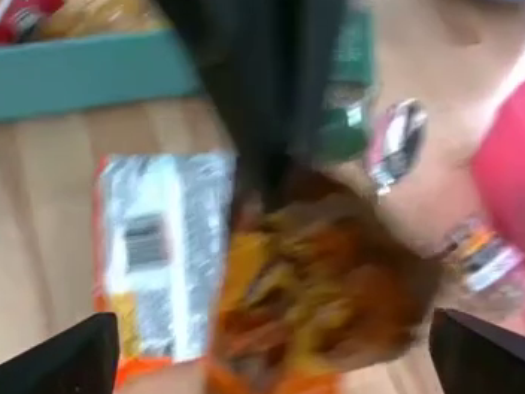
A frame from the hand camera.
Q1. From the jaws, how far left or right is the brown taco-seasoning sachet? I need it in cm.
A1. Best guess: 0.7 cm to the right.

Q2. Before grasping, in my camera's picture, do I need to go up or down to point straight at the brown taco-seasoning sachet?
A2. Direction: up.

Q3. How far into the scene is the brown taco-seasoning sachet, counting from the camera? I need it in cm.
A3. Its depth is about 9.8 cm.

